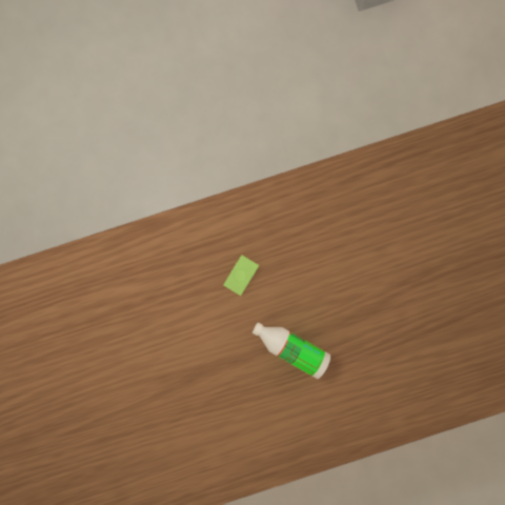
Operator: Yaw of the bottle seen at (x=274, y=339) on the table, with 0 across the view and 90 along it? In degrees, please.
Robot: 29
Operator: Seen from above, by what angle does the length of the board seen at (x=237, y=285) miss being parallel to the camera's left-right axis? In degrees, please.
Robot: 59
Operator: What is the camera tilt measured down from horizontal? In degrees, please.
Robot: 88
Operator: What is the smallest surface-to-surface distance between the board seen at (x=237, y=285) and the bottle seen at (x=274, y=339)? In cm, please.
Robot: 8.0
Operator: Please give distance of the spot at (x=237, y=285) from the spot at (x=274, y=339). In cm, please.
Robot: 16.4
